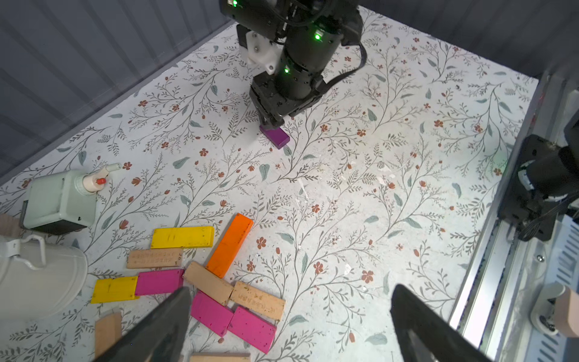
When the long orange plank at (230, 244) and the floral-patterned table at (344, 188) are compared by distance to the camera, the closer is the long orange plank.
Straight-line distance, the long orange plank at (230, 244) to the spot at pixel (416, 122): 16.4in.
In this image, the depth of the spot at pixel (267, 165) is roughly 14.9in.
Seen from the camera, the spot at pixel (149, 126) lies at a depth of 16.4in.
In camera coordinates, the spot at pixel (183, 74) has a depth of 18.7in.
